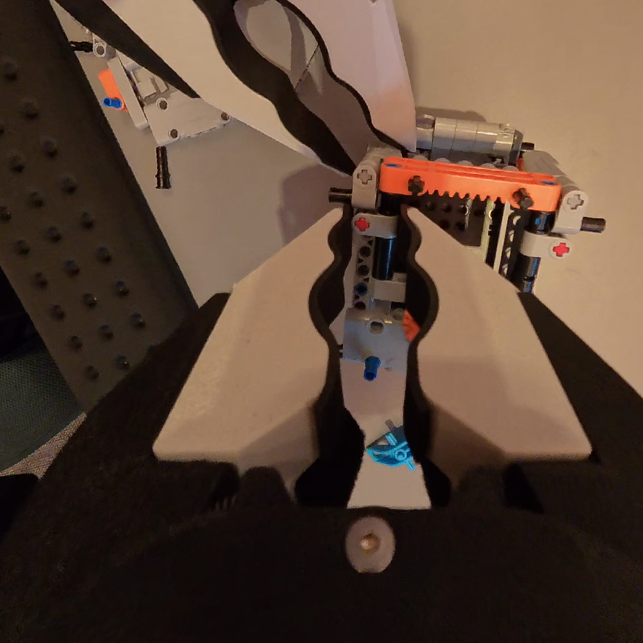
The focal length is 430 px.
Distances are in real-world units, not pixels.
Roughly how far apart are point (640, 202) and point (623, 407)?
0.191 metres

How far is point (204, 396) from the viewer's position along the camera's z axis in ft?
0.253

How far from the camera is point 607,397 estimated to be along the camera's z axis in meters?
0.069

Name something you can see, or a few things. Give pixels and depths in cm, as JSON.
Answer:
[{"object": "brick model", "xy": [467, 198], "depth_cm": 12.9}]

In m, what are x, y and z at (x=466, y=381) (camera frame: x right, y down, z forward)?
(0.026, 0.010, 0.074)

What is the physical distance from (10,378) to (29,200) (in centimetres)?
27.3

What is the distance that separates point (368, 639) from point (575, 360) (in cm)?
5.5

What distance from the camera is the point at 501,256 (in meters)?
0.134

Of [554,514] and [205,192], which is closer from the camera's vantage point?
[554,514]

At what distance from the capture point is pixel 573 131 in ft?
0.628

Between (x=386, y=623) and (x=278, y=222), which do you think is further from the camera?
(x=278, y=222)

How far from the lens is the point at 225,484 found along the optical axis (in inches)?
2.66

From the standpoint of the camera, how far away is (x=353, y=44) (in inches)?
4.48

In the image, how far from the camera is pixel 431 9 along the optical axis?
186mm

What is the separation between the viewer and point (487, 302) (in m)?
0.088

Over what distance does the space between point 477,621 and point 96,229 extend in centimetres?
26.9

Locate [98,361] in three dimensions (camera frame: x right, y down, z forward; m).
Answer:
(-0.134, 0.019, 0.293)
